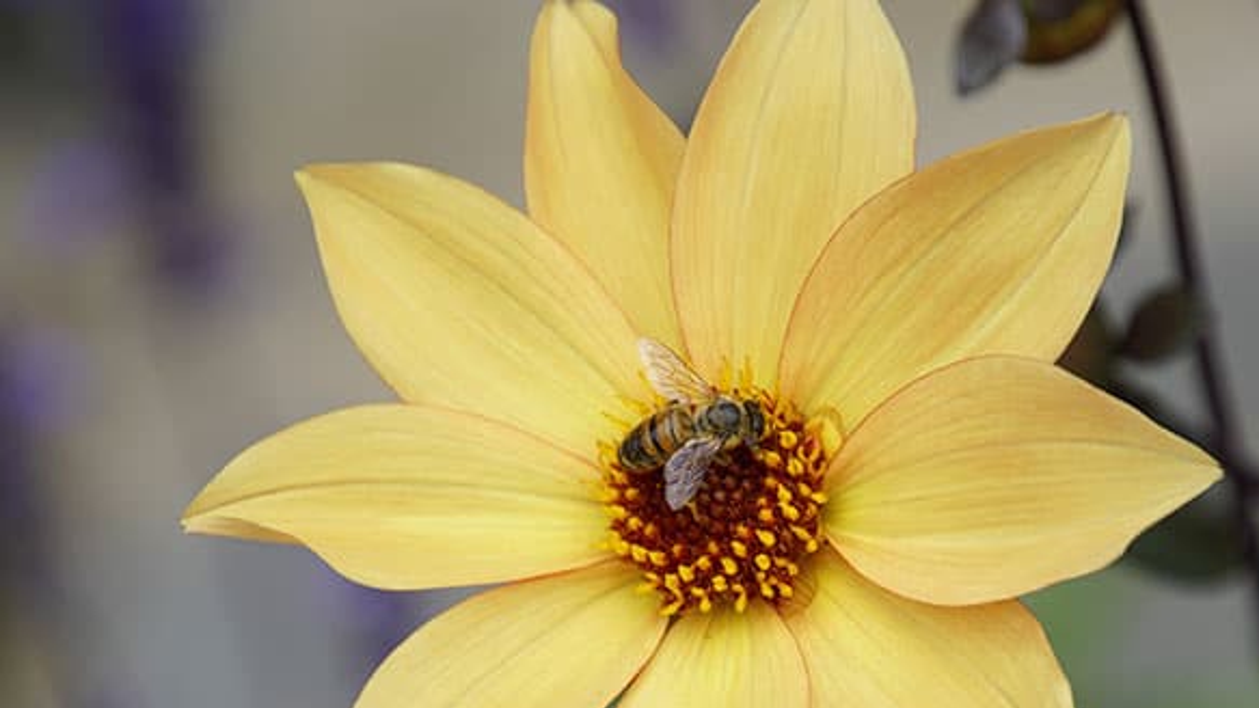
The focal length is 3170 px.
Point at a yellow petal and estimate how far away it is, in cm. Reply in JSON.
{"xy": [413, 499], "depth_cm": 27.9}
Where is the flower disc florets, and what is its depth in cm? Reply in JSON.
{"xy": [726, 519], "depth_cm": 28.7}
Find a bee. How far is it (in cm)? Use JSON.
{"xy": [685, 426], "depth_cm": 27.9}
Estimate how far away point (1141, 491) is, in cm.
25.0
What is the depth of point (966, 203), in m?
0.26
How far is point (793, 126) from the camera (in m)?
0.27
